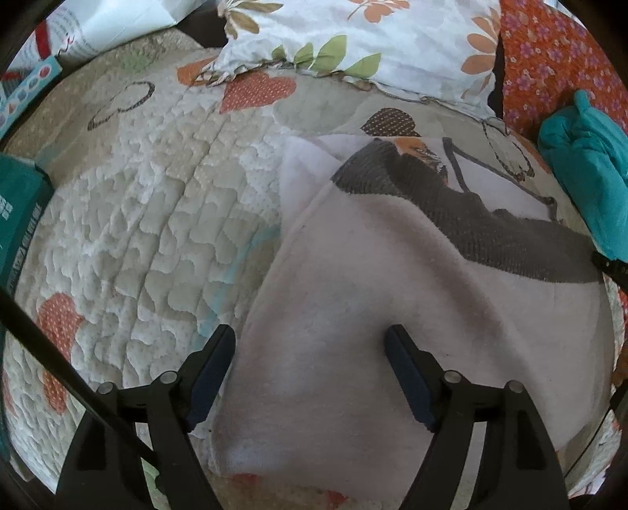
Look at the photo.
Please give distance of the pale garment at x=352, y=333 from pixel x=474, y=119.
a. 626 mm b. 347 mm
b
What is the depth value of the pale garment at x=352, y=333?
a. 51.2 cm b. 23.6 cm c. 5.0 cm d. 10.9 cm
d
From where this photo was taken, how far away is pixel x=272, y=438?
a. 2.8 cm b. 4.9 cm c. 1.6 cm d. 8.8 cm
d
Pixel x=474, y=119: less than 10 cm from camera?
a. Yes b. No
b
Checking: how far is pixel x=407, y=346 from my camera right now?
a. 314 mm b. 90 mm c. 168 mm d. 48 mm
b
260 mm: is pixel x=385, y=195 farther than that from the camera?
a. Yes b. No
b
